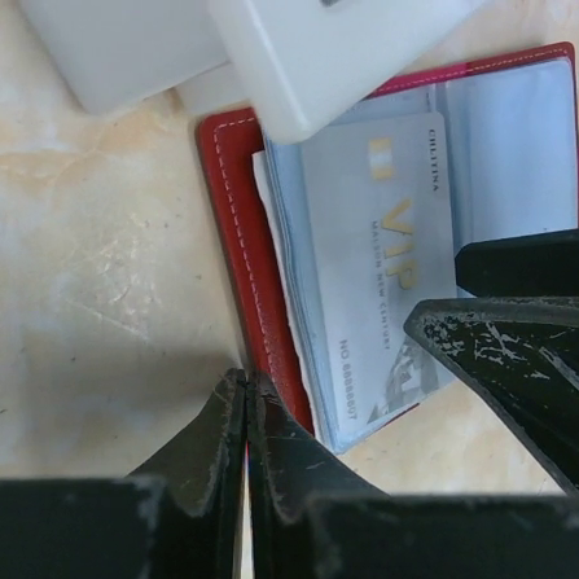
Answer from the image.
Align with the pale credit card seen at 374,161: left or right?
right
Can you tell how far the pale credit card seen at 374,161 is from the camera? Measure in millimeters.
155mm
